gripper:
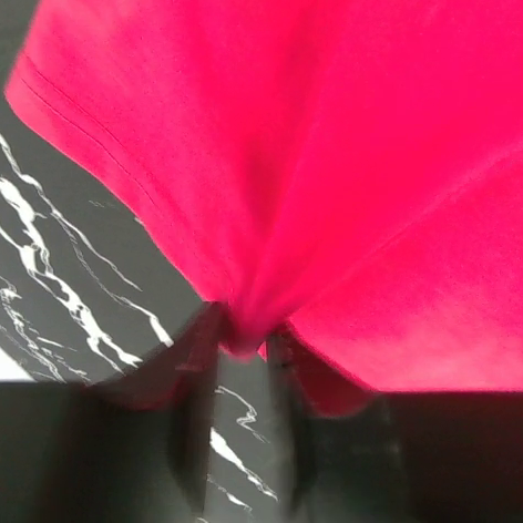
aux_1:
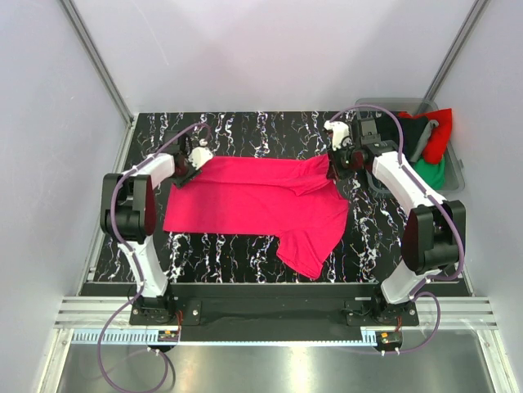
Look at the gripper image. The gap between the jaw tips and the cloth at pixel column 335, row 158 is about 6 centimeters.
